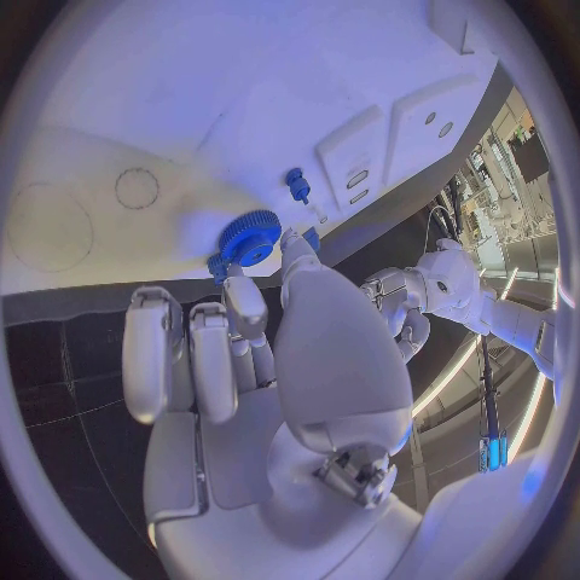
Is the gap between the camera and pixel (219, 265) smaller than 30 cm? Return a boolean. True
Any idea how far pixel (312, 144) is from pixel (328, 186) (cm)? Around 5.7 cm.
How far away does pixel (249, 198) sit from the point where this was shot (cm)? Around 11.3 cm.
Camera-to-pixel (271, 161) range (cm)? Around 9.1 cm.
Between pixel (154, 184) and pixel (328, 186), which is further from where the shot was taken? Pixel (328, 186).
Calculate the distance from pixel (154, 184) to pixel (271, 161). In cm, please. Around 6.9 cm.
What distance separates pixel (312, 144) from the camera (cm)? Around 9.0 cm.
